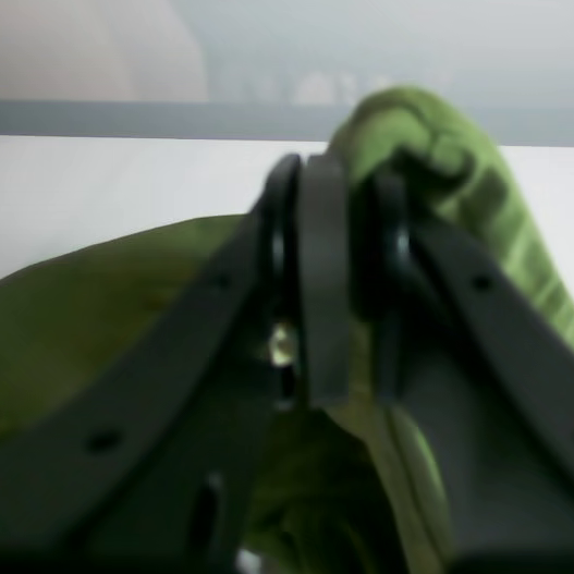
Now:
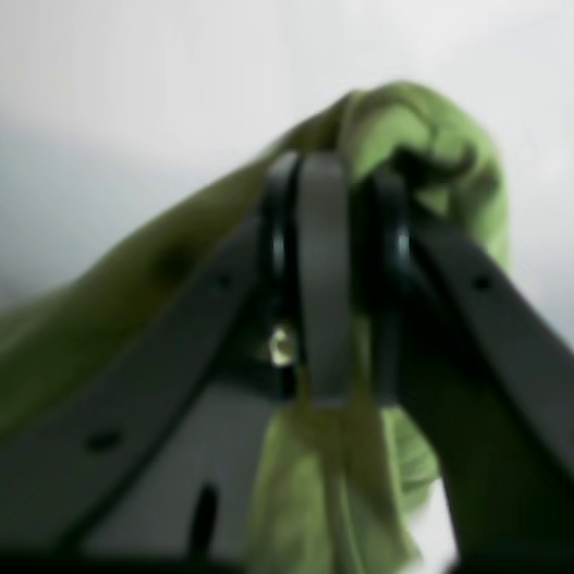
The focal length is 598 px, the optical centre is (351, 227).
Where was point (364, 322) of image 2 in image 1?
on the gripper
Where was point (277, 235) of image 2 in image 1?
on the gripper
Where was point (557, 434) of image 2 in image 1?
on the gripper
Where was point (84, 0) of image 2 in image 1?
out of view
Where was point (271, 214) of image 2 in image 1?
on the gripper
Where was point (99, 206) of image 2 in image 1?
out of view
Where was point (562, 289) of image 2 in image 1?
out of view
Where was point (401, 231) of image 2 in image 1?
on the gripper
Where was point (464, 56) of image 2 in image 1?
out of view
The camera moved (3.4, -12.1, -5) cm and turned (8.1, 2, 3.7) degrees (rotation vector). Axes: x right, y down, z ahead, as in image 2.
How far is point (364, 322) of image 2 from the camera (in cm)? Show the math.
Match in image 1: it moves with the camera, so can't triangulate
Depth ≈ 10.2 cm
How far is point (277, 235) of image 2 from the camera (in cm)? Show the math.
Match in image 1: it moves with the camera, so can't triangulate
Depth ≈ 9.6 cm
